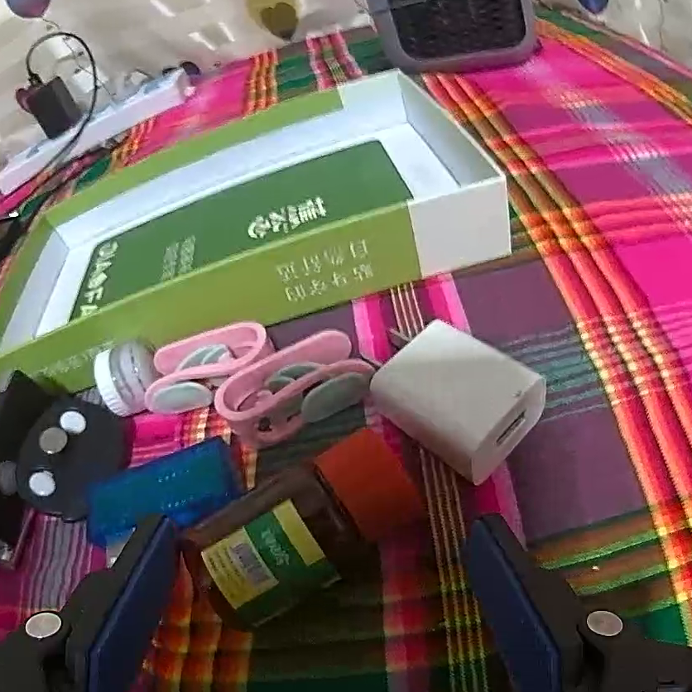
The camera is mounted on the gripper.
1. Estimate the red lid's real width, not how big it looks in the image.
18 mm
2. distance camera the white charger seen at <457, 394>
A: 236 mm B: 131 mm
B: 131 mm
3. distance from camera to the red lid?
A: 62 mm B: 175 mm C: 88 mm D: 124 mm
D: 124 mm
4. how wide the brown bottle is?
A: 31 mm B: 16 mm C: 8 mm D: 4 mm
A: 31 mm
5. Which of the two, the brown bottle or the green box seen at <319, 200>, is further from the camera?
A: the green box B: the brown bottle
A: the green box
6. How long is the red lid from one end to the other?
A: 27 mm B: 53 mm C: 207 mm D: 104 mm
A: 27 mm
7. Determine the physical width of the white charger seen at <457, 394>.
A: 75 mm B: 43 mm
B: 43 mm
